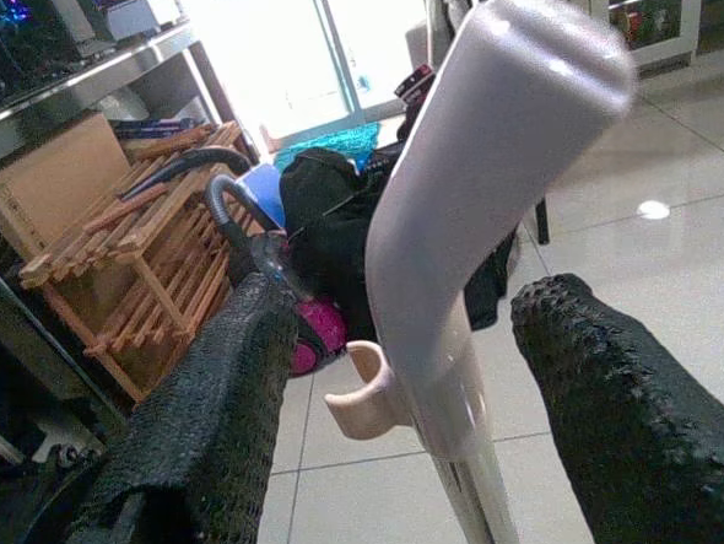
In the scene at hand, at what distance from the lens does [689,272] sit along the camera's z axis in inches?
35.20

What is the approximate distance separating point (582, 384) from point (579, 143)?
3.6 centimetres

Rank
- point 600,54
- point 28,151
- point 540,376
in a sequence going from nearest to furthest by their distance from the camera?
point 600,54, point 540,376, point 28,151

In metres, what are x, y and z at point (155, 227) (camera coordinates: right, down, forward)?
(-0.342, -0.073, 0.816)

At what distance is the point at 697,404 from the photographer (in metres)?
0.061

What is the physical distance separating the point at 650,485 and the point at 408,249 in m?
0.046

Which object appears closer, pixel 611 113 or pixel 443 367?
pixel 611 113

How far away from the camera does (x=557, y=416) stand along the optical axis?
8.5 cm

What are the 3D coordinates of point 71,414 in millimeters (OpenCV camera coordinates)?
(-662, 325, 1134)

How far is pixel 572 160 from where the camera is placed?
0.229ft

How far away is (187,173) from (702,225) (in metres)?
1.022

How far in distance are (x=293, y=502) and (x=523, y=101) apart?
86.6cm

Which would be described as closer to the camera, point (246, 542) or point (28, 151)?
point (246, 542)

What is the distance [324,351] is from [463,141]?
3.095 ft

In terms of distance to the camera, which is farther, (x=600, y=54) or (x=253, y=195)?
(x=253, y=195)

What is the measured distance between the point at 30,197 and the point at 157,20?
0.718 m

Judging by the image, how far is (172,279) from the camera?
0.904 metres

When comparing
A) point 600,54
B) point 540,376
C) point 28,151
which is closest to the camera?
point 600,54

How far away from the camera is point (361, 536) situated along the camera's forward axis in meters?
0.744

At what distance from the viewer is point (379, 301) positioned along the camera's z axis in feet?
0.297

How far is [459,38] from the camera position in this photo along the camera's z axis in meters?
0.068

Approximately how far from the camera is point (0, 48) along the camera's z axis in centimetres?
101.5

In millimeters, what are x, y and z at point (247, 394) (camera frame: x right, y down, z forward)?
(-16, 17, 70)
